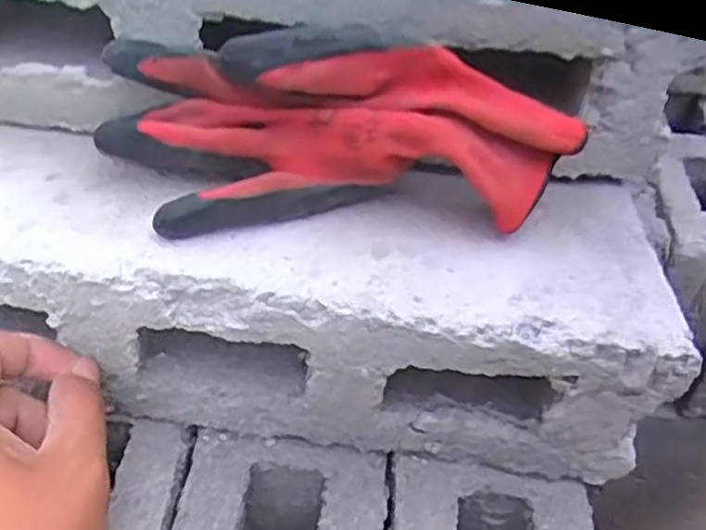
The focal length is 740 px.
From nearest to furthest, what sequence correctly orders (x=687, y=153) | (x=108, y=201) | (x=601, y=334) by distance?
1. (x=601, y=334)
2. (x=108, y=201)
3. (x=687, y=153)

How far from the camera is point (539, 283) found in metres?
0.322

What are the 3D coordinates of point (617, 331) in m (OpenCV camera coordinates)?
(0.109, 0.027, 0.304)

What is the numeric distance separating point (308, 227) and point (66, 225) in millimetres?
105

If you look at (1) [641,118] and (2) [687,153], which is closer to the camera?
(1) [641,118]

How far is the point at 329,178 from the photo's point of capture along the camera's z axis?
1.123ft

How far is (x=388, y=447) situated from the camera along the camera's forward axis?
36.2cm

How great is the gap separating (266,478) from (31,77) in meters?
0.227

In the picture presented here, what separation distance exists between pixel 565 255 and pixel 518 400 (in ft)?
0.235

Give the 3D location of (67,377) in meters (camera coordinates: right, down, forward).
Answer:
(-0.122, 0.048, 0.314)

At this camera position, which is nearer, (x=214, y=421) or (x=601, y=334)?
(x=601, y=334)

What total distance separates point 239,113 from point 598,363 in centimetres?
19.1

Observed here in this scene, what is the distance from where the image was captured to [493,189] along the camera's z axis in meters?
0.332

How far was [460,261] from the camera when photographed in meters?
0.331

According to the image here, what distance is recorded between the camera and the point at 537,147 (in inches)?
12.82

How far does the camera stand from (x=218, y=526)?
330mm

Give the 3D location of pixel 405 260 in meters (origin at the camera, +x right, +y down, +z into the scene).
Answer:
(0.023, -0.002, 0.329)

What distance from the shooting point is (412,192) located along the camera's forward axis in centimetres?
36.8

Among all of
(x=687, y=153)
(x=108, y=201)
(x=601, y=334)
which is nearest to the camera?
(x=601, y=334)

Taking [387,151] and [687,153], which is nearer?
[387,151]

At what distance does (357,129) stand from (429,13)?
0.063m

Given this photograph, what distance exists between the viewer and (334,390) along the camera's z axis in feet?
1.085

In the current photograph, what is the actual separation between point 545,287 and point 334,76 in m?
0.129
